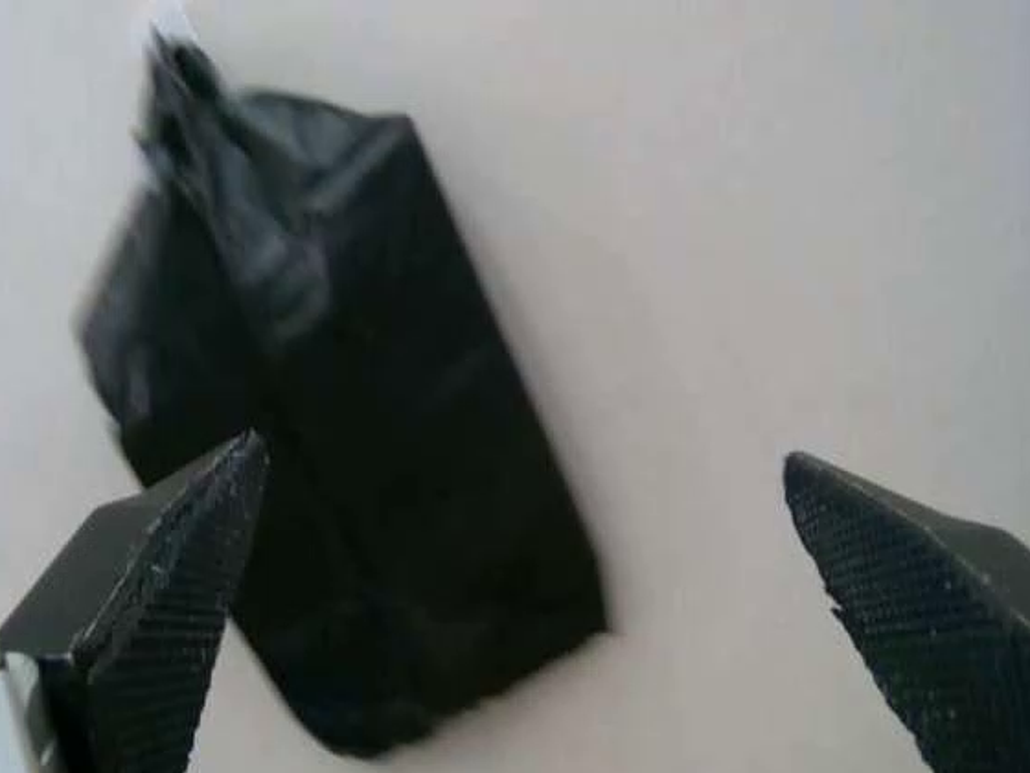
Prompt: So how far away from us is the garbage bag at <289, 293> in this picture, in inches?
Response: Around 17.9 in.

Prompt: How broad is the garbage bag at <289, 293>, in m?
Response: It's about 0.311 m across.

